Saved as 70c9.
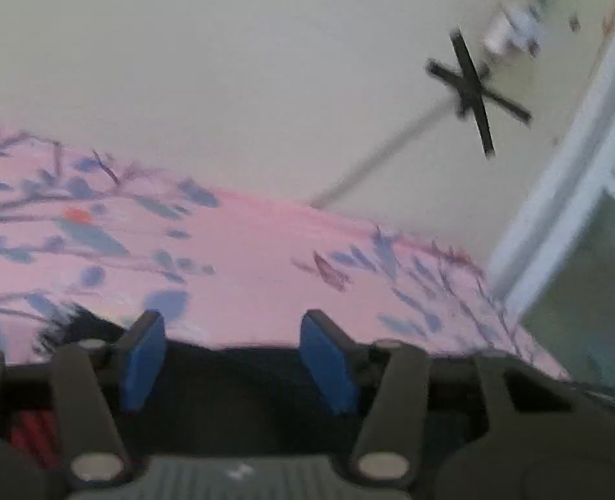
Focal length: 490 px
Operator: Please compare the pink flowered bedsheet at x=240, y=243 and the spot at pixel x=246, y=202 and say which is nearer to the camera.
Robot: The pink flowered bedsheet at x=240, y=243.
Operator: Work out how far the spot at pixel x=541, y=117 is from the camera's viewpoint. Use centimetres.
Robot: 69.3 cm.
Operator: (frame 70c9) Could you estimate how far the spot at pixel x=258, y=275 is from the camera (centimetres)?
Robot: 44.7 cm.
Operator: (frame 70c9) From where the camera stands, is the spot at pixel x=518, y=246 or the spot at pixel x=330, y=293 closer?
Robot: The spot at pixel x=330, y=293.
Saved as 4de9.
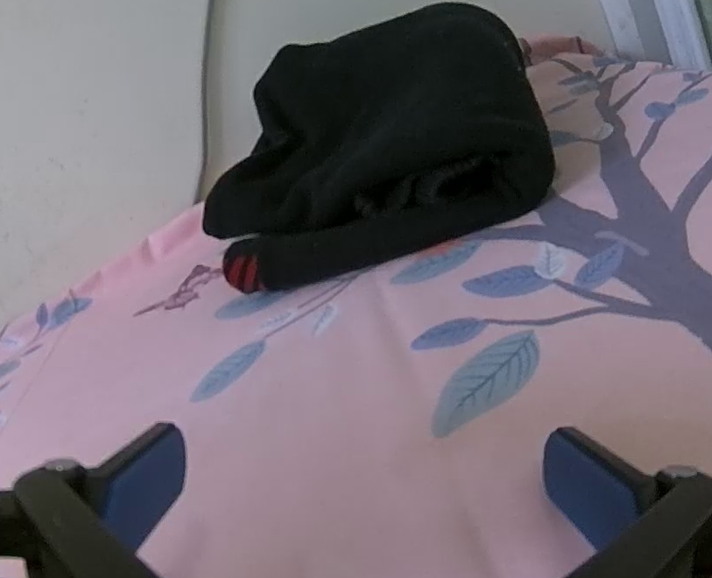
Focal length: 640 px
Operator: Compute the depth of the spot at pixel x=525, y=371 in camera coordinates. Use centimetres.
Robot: 19.5 cm.
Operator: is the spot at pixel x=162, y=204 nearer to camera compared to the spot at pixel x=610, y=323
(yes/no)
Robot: No.
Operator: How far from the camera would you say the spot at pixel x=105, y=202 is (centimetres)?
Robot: 50.4 cm.
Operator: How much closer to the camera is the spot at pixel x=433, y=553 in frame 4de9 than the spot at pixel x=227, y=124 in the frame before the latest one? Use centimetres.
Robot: 36.1 cm.
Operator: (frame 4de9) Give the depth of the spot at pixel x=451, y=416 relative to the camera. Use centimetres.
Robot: 19.4 cm.
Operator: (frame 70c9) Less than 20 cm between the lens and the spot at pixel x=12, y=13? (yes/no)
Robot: No.
